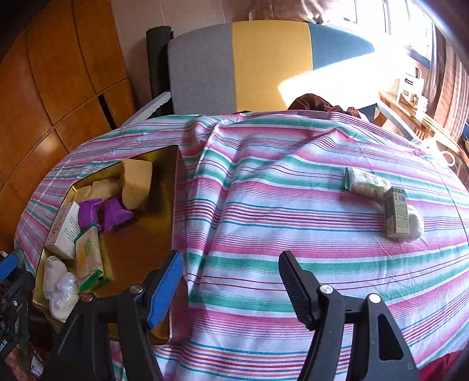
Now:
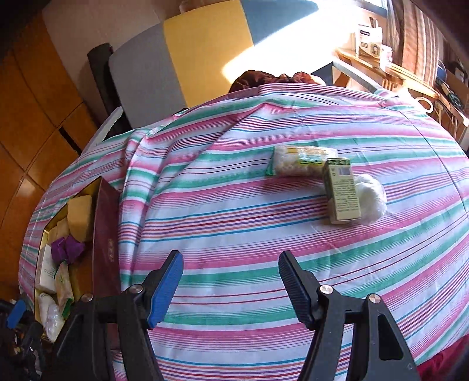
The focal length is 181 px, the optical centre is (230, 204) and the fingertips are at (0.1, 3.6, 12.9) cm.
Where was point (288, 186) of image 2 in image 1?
[357, 202]
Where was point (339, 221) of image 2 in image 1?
[395, 234]
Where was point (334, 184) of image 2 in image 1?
[396, 206]
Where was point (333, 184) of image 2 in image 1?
[395, 205]
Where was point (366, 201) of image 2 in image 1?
[411, 224]
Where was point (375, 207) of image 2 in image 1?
[417, 228]
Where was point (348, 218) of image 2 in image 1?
[402, 232]
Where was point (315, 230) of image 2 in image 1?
[377, 240]
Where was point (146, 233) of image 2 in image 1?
[230, 215]
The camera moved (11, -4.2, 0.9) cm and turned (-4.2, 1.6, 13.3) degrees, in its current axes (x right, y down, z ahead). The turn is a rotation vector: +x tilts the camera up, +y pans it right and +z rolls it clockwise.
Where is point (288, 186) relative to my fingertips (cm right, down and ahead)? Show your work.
Match in image 1: (357, 202)
Lens distortion: too large to triangulate
Estimated depth ~ 22.8 cm
Right of the camera ~ 7.7 cm
Down from the camera ~ -2.5 cm
Offset = (right, down, depth) - fingertips = (7.7, -2.5, 22.8) - (0.1, 3.6, 12.9) = (7.6, -6.1, 9.9) cm
Between the fingers? no
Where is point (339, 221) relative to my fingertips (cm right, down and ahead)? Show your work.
Match in image 1: (395, 234)
Lens distortion: too large to triangulate
Estimated depth ~ 16.6 cm
Right of the camera ~ 11.5 cm
Down from the camera ~ 1.8 cm
Offset = (right, down, depth) - fingertips = (11.5, 1.8, 16.6) - (0.1, 3.6, 12.9) = (11.4, -1.8, 3.7) cm
Between the fingers? no
